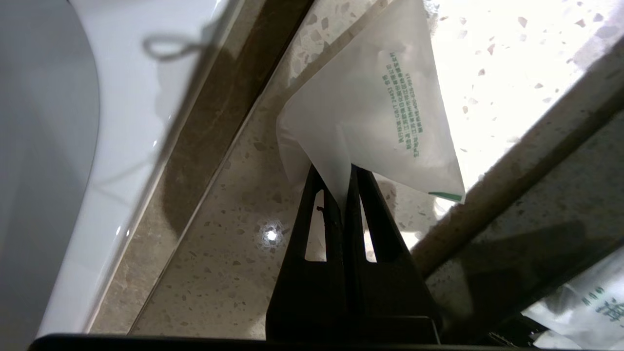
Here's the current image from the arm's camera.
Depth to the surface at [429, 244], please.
I'd say 14.9 cm.
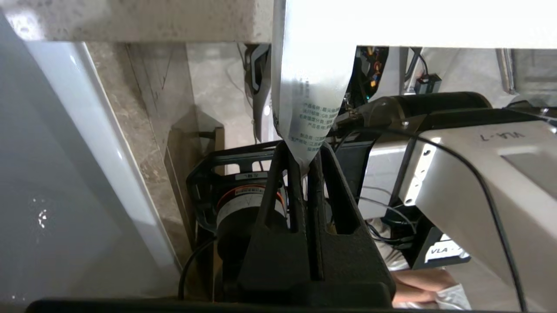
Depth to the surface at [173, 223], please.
I'd say 84.2 cm.
